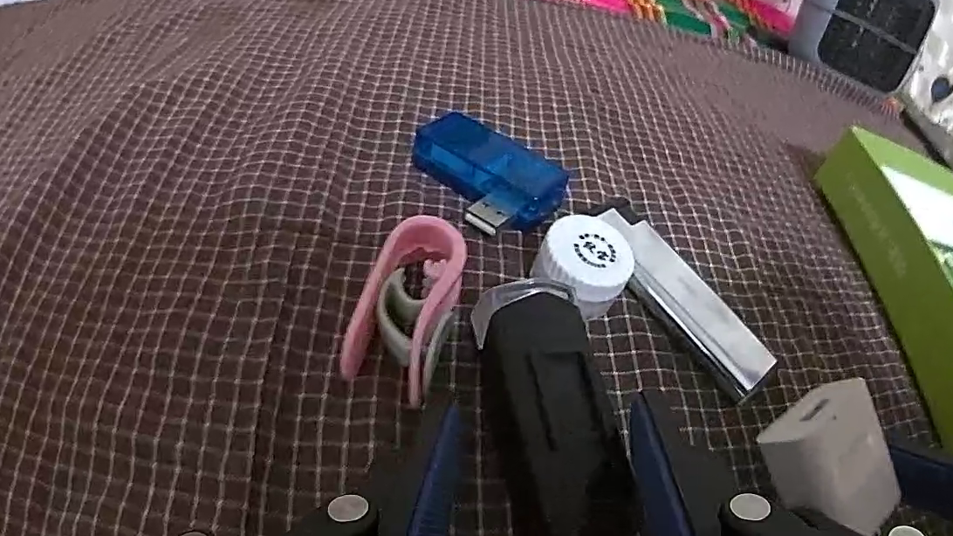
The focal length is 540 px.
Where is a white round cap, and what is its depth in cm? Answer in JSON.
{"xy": [589, 257], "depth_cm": 14.8}
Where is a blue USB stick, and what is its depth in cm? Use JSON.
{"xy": [488, 170], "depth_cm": 16.9}
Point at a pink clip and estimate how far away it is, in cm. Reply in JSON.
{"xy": [405, 302], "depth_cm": 13.0}
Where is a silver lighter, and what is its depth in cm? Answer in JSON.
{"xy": [693, 314], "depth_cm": 15.6}
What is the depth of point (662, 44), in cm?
32.1
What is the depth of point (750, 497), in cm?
7.8
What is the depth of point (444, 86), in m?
0.221
